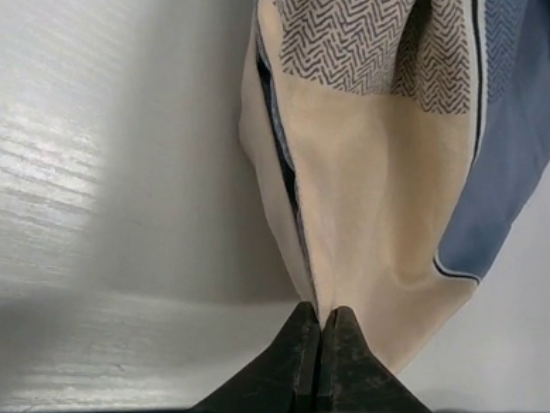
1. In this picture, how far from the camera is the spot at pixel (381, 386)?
Somewhere near 8.7 centimeters.
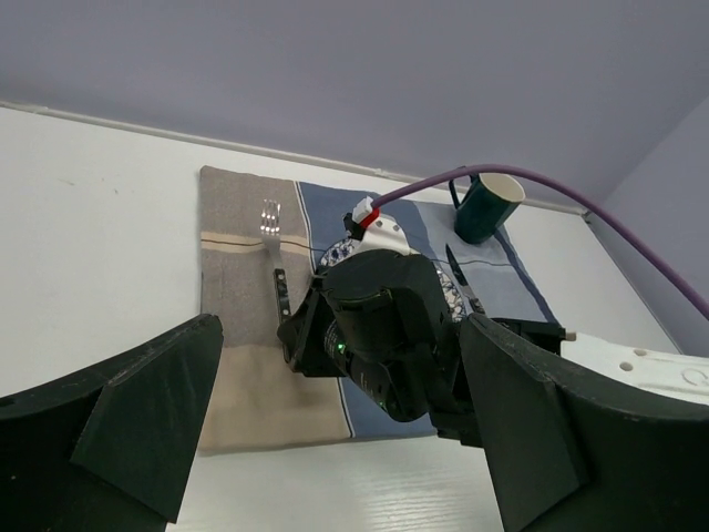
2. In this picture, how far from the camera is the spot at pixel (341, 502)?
Somewhere near 40.1 centimeters.
